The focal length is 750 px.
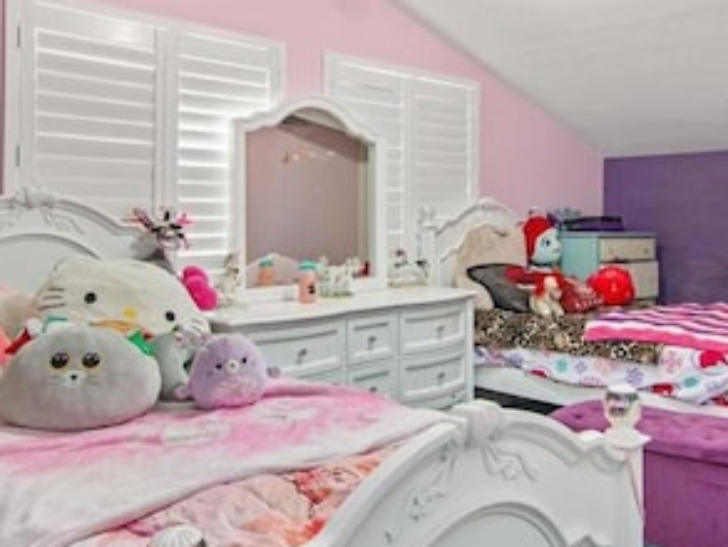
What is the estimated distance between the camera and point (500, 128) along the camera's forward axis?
4457 mm

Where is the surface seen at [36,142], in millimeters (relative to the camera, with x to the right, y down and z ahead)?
(-1148, -471, 2735)

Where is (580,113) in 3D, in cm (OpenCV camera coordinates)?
(137, -102, 459)

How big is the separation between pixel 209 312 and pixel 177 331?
20.7 inches

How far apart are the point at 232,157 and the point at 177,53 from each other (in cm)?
48

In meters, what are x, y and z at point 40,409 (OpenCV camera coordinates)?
(-0.76, 0.31, 1.90)

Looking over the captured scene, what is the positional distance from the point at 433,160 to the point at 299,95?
938 millimetres

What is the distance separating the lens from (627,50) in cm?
373

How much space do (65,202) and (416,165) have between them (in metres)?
1.87

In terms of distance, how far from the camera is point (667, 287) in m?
5.01

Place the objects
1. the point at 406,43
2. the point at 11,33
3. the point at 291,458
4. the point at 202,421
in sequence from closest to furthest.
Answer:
the point at 291,458
the point at 202,421
the point at 11,33
the point at 406,43

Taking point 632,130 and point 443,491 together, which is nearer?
point 443,491

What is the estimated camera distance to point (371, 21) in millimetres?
3765

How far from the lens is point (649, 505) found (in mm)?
2679

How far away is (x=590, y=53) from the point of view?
384 cm

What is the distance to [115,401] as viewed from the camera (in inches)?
76.6

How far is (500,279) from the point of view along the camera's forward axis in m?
4.00

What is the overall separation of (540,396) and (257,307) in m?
1.37

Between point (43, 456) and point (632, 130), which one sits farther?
point (632, 130)

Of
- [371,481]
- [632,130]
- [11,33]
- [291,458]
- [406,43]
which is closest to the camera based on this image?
[371,481]

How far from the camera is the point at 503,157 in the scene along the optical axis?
4.49m

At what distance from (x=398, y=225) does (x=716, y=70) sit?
6.04 ft

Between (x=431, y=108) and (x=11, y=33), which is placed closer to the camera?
(x=11, y=33)
